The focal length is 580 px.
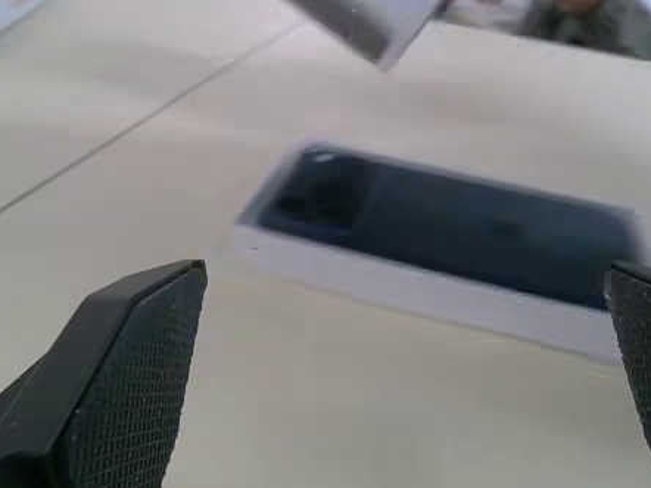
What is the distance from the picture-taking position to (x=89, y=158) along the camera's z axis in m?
0.317

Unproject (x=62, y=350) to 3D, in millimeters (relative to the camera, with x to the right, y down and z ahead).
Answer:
(-31, 13, 70)

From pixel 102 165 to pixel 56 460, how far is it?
0.276m

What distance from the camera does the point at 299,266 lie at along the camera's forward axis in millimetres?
248

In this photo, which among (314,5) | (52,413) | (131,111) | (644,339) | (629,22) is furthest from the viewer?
(629,22)

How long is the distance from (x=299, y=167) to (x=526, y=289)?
130 mm

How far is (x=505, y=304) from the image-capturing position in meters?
0.226

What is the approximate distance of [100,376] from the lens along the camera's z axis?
6.5 cm

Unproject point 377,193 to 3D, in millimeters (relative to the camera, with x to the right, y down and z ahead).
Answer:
(25, -24, 281)

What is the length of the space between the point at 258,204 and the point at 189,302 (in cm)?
17.6

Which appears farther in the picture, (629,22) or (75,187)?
(629,22)

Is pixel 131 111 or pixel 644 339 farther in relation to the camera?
pixel 131 111

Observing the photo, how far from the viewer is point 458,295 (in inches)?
9.03

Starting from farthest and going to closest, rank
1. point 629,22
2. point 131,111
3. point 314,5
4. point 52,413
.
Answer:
point 629,22, point 131,111, point 314,5, point 52,413

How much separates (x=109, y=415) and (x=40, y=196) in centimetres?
24.8

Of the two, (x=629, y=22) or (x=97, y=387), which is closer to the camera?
(x=97, y=387)

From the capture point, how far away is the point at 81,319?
0.248ft

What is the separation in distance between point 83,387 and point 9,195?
0.255 meters

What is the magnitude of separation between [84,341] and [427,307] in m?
0.177

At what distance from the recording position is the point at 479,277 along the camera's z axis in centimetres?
23.2

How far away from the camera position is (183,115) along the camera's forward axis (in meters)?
0.373

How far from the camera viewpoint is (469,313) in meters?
0.229

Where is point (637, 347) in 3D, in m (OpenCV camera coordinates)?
(0.050, 0.017, 0.091)
